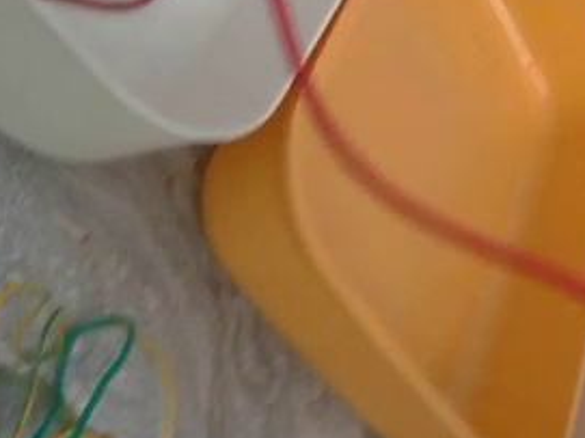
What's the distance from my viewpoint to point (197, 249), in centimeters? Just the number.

36.0

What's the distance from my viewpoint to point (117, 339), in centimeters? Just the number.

32.2

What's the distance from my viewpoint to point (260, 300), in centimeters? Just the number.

35.6

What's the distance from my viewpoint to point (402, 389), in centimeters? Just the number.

34.1

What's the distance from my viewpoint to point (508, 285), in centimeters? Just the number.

52.4

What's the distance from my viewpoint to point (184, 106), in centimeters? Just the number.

32.0

